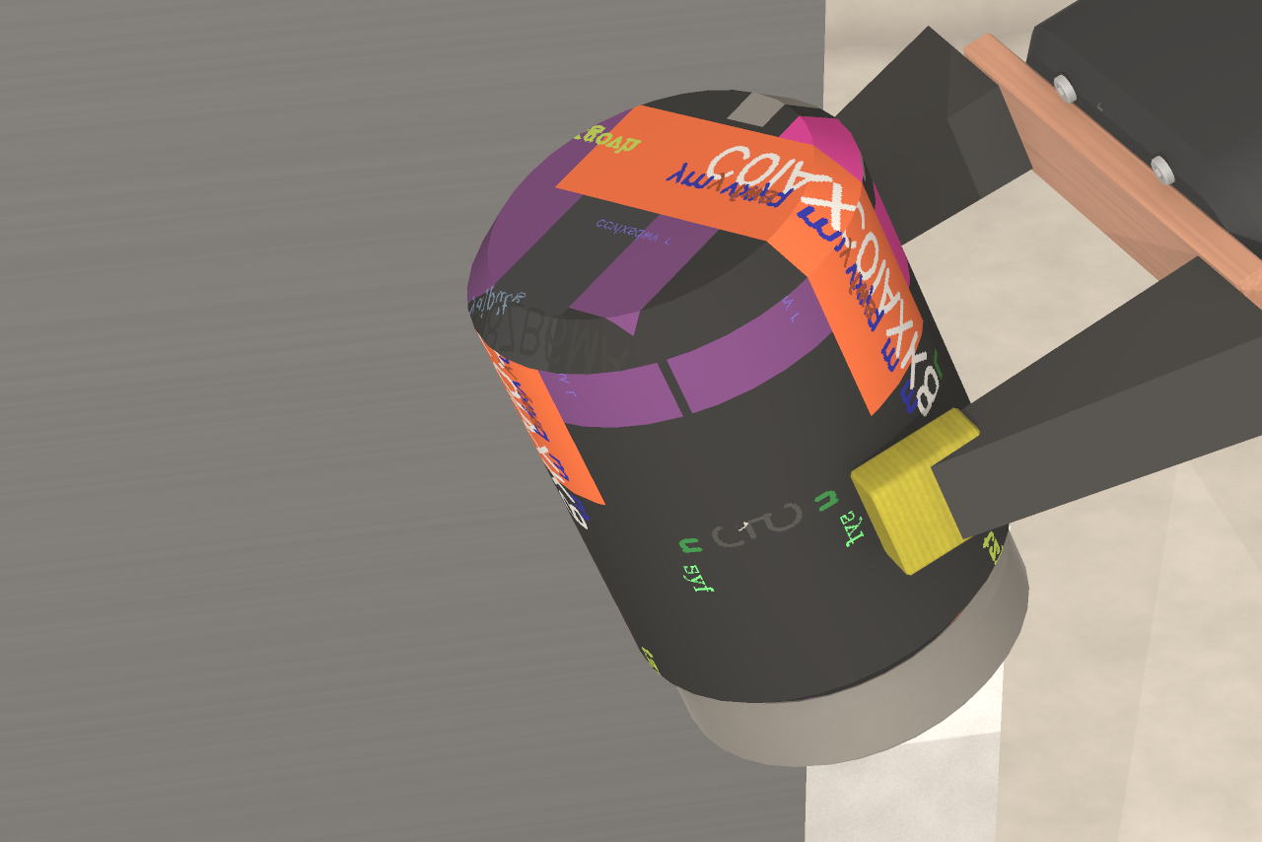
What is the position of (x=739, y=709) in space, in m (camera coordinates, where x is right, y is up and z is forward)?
(0.018, -0.048, 0.826)

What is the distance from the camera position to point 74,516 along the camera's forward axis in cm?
140.3

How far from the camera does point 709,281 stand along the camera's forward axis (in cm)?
77.0

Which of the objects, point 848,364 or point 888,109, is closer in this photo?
point 848,364

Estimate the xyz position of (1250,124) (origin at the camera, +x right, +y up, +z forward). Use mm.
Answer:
(100, 48, 801)

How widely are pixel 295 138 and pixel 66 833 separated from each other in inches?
9.09

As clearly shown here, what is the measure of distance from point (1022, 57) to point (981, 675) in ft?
9.348

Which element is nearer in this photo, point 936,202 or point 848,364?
point 848,364

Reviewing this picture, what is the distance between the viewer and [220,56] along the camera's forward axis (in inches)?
52.87

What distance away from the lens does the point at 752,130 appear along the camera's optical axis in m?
0.797

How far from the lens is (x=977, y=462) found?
0.784 metres

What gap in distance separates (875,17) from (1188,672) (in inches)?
33.79

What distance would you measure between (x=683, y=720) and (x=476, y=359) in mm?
145

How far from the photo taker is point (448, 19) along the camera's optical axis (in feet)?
4.439

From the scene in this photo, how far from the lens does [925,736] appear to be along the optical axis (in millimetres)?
1774

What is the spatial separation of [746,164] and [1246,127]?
0.082m

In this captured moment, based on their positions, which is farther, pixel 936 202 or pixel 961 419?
pixel 936 202

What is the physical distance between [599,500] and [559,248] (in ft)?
0.134

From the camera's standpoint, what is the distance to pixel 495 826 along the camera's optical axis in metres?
1.489

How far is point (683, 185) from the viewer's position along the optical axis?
0.792 m

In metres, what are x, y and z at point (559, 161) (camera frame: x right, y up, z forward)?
(-0.012, 0.042, 0.811)
